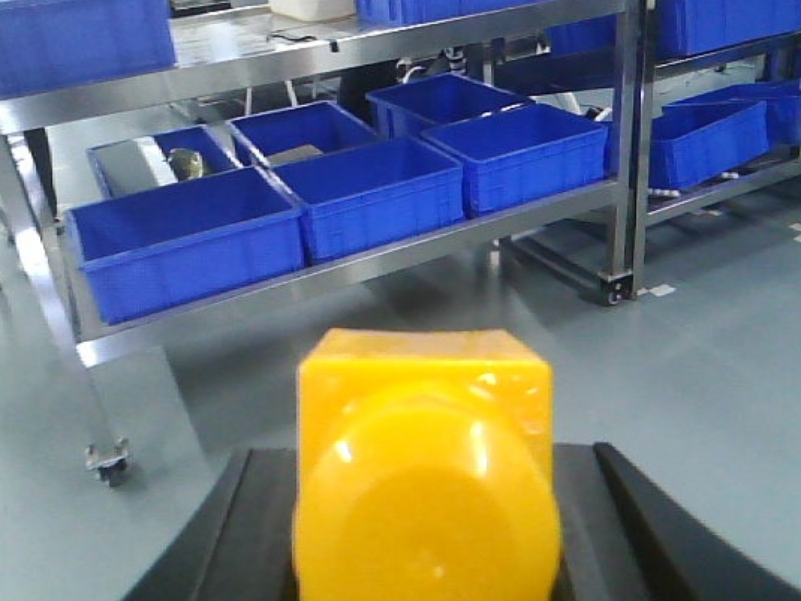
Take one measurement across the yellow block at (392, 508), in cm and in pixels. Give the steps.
Physical size ≈ 2.9 cm
Endpoints: (297, 508), (556, 508)
Size in the image = 556 - 297 = 259 px
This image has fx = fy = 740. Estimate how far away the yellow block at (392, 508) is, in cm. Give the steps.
Depth = focal length * physical size / size in the image = 740 * 2.9 / 259 = 8.3 cm
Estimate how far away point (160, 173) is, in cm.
205.0
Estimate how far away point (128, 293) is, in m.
1.559
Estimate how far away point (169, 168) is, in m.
2.077
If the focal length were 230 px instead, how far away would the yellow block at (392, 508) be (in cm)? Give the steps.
Depth = focal length * physical size / size in the image = 230 * 2.9 / 259 = 2.6 cm
